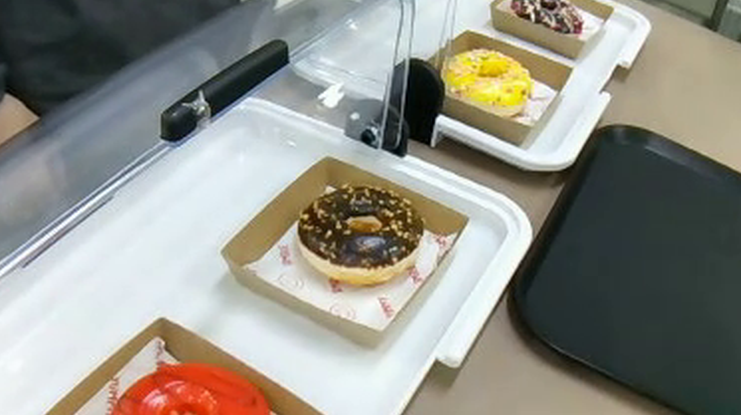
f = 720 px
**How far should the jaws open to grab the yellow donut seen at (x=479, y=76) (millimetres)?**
89 millimetres

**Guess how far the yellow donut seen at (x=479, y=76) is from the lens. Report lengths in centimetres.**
70.1 centimetres

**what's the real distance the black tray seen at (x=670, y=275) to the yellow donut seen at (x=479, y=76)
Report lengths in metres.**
0.278 metres

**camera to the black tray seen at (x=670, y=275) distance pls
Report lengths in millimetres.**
568 millimetres

